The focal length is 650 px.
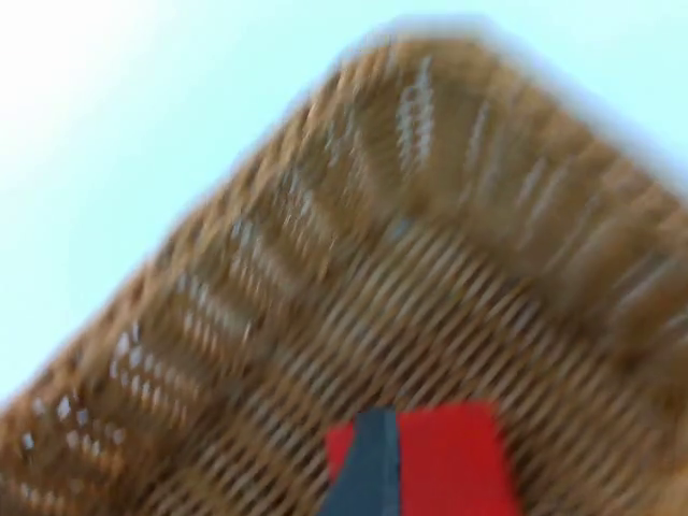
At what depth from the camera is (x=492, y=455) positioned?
184mm

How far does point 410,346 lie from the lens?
9.68 inches

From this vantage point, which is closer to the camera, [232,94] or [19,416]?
[19,416]

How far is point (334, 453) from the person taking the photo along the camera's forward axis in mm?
190

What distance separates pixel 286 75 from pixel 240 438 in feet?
0.52

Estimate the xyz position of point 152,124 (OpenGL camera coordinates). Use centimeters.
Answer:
(-8.6, 6.9, -29.7)

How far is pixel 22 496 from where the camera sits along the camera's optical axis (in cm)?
21.5

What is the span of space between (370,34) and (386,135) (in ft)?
0.29

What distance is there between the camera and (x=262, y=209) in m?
0.21

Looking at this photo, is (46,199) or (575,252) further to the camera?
(46,199)

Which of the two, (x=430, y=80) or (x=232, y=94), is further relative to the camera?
(x=232, y=94)

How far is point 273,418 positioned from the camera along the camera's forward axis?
244mm

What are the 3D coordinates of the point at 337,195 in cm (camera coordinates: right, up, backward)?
(-0.2, 2.9, -23.4)

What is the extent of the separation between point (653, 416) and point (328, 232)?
0.13 metres

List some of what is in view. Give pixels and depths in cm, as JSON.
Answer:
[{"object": "red cube", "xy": [445, 463], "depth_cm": 18.5}]

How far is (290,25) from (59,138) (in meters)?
0.12

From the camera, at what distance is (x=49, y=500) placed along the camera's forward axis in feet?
0.74

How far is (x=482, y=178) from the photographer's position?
233mm
